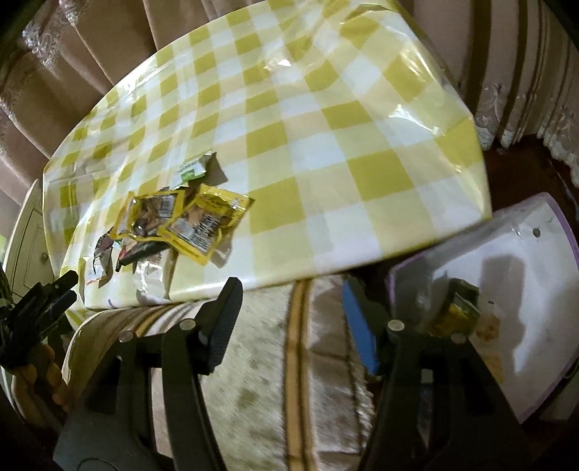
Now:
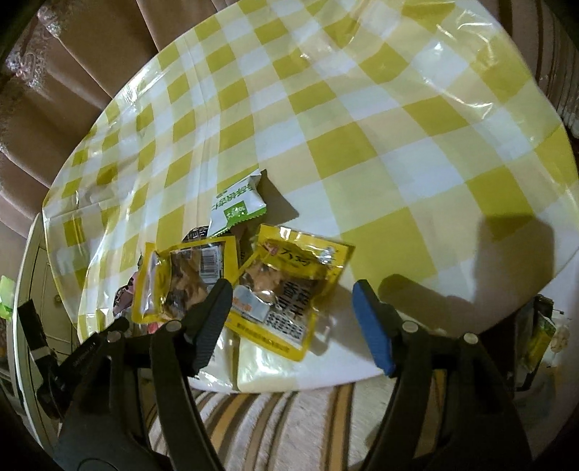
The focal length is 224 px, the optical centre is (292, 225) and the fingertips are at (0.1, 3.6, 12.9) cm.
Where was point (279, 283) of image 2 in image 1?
[202, 216]
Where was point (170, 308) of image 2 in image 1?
[136, 229]
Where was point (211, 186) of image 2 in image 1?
[179, 162]
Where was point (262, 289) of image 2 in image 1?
[192, 220]
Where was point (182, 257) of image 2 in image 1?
[150, 200]
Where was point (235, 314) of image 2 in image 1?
[173, 234]
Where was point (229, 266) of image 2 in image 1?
[177, 207]
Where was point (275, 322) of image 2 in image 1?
[195, 240]
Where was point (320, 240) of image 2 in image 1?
[233, 194]
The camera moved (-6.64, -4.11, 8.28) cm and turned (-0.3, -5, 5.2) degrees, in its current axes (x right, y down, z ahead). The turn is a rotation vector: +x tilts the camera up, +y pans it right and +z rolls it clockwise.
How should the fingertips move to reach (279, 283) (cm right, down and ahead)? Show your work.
Same point in image 1: (202, 216)
Lens distortion: small
Without the rotation = (202, 216) rotated by (0.3, 5, -5.2) degrees = (223, 222)
Disparity in y = 222 - 283 = -61 px
Pixels from centre = 222 - 225 = -3 px
Depth = (focal length * move down - pixels from centre * move ahead) / disparity = (224 * (-4.11) - (-3) * 8.28) / (-61) = (-920.64 - (-24.84)) / (-61) = -895.8 / (-61) = 14.7 cm
Right of the camera = (x - centre x) * depth / focal length = (279 - 292) * 14.7 / 224 = -0.9 cm
Down from the camera = (y - centre y) * depth / focal length = (283 - 225) * 14.7 / 224 = 3.8 cm
Offset = (right, down, depth) - fingertips = (-0.9, 3.8, 14.7) - (0.1, 3.6, 12.9) = (-1.0, 0.2, 1.8) cm
Between the fingers? no
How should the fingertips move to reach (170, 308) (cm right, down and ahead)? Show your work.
Same point in image 1: (136, 229)
Lens distortion: too large to triangulate
Depth by eye: about 13.2 cm
Right of the camera: about -8.5 cm
Down from the camera: about 5.8 cm
Offset = (right, down, depth) - fingertips = (-8.5, 5.8, 13.2) - (0.1, 3.6, 12.9) = (-8.6, 2.2, 0.3) cm
Between the fingers? no
